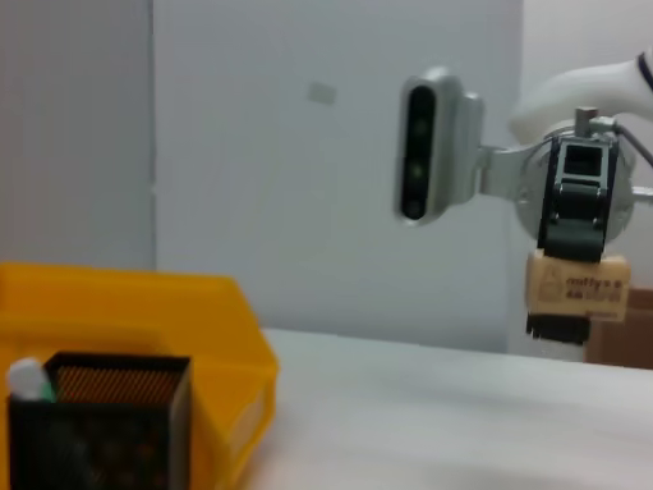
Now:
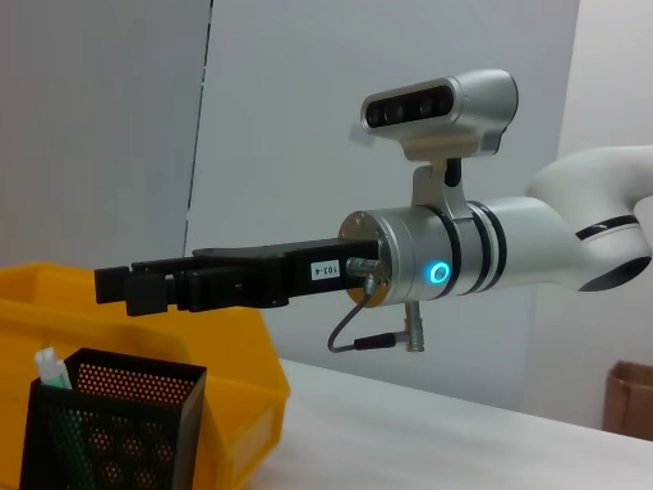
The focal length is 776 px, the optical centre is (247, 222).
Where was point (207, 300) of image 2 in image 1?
moved
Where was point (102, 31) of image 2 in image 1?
[42, 13]
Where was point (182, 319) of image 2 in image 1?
[158, 308]
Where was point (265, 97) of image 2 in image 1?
[218, 65]
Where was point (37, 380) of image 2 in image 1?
[14, 395]
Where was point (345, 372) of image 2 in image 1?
[329, 335]
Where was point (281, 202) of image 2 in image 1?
[247, 171]
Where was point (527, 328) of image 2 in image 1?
[504, 271]
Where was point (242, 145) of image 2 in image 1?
[200, 117]
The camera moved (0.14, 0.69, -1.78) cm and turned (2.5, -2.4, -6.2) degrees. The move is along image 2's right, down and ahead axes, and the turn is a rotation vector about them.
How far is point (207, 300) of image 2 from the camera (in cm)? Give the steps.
In image 1: it moved, so can't triangulate
Depth by eye ≈ 43.7 cm
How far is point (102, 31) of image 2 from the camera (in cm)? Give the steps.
In image 1: (42, 13)
Lens distortion: small
With the camera's turn undone = (42, 13) rotated by (-2.5, 2.4, 6.2) degrees = (100, 32)
Parallax in x = 100 - 102 = -2 px, too small to triangulate
Depth by eye ≈ 73.0 cm
